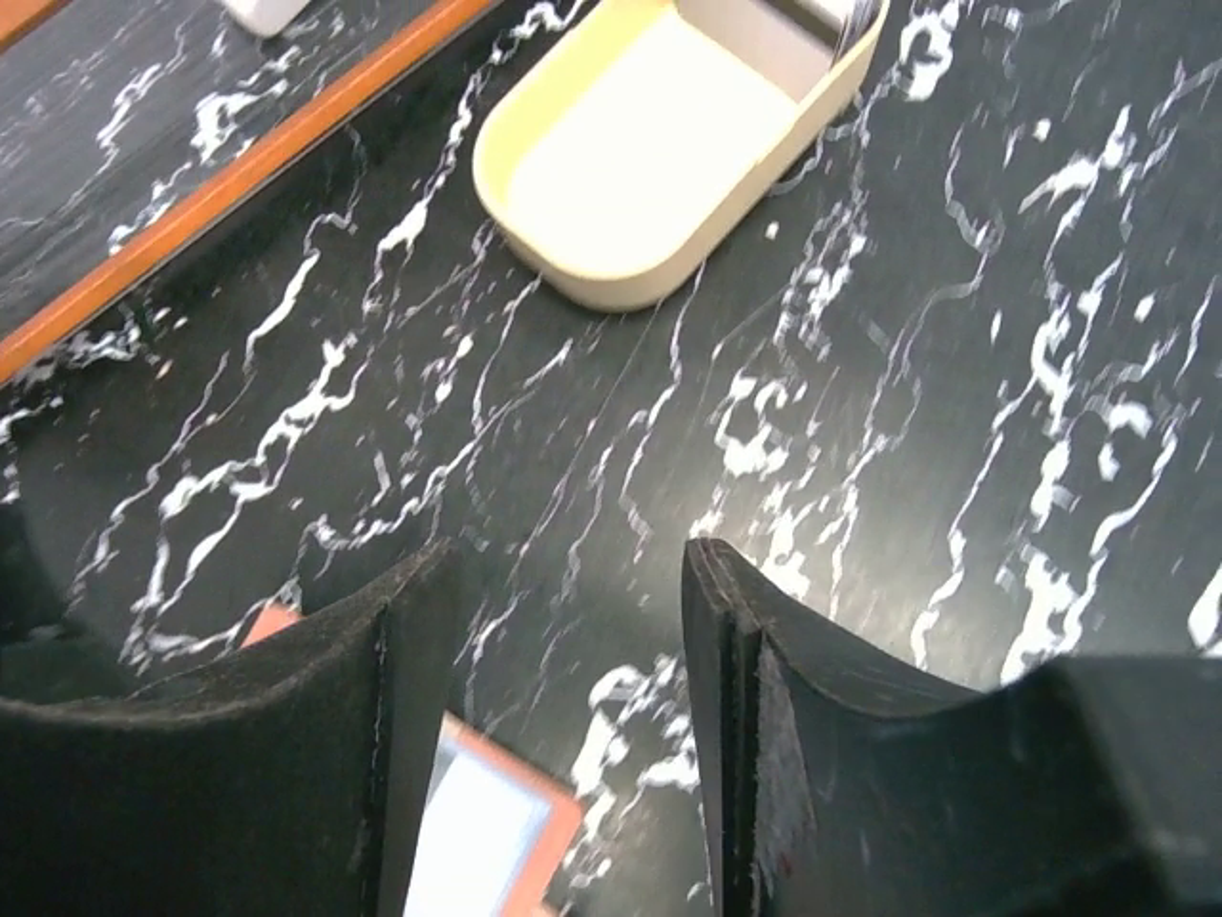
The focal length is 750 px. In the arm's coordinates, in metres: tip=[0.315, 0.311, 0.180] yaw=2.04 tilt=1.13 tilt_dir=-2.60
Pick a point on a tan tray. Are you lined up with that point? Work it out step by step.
Tan tray: pixel (631, 151)
Going straight down, the gripper lands at: (644, 600)
Error right in the image ≈ -0.002 m
Error up in the image ≈ 0.200 m
Image right, in the arm's axes = (cos(yaw), sin(yaw)) = (cos(2.04), sin(2.04)) = (-0.452, 0.892)
Image up, in the arm's axes = (-sin(yaw), cos(yaw)) = (-0.892, -0.452)
Move = error right × image right + error up × image up = -0.002 × (-0.452, 0.892) + 0.200 × (-0.892, -0.452) = (-0.177, -0.092) m
Goal = tip + move = (0.315, 0.311) + (-0.177, -0.092) = (0.138, 0.219) m
Length of the move = √((-0.177)² + (-0.092)²) = 0.199 m
Lined up (within 0.02 m)? 0.199 ≥ 0.02, so no
